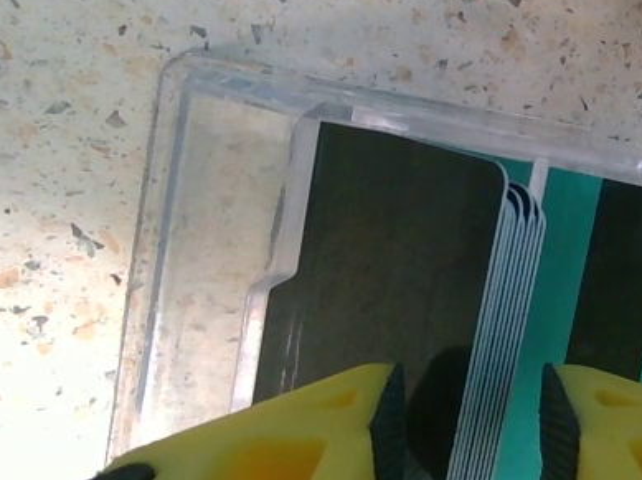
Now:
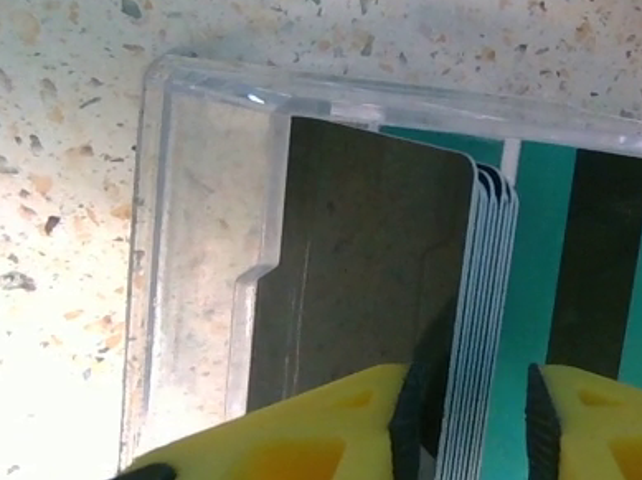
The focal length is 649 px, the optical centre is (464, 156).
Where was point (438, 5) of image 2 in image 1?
[341, 27]
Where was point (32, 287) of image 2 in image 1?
out of view
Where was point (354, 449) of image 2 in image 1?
on the gripper
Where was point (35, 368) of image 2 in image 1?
out of view
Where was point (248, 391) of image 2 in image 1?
hidden
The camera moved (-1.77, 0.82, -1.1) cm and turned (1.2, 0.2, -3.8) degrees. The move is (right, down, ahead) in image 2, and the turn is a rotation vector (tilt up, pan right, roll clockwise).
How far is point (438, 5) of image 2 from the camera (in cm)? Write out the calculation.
In image 1: (341, 27)
Lens distortion: small
Corrected for the turn = (341, 27) rotated by (-1.2, -0.2, 3.8) degrees = (348, 33)
Parallax in x = 348 - 438 = -90 px
Pixels from centre = 348 - 464 = -116 px
Depth = (focal length × move right - pixels from centre × move ahead) / parallax = (649 × (-1.77) - (-116) × (-1.1)) / (-90) = (-1148.73 - 127.6) / (-90) = -1276.33 / (-90) = 14.2 cm
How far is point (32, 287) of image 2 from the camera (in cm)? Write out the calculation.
In image 1: out of view, so can't triangulate
Depth ≈ 11.8 cm
